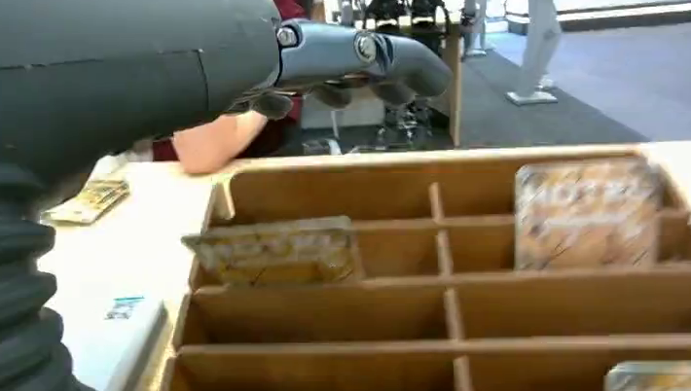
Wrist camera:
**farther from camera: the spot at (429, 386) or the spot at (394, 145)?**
The spot at (394, 145)

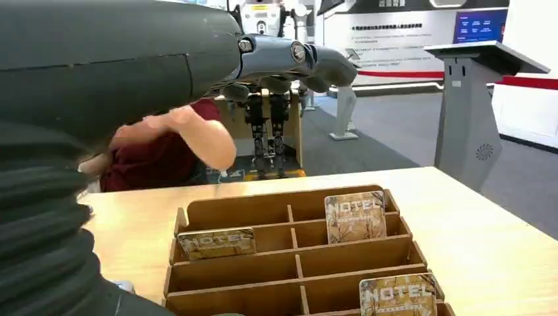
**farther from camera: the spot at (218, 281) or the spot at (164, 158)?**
The spot at (164, 158)

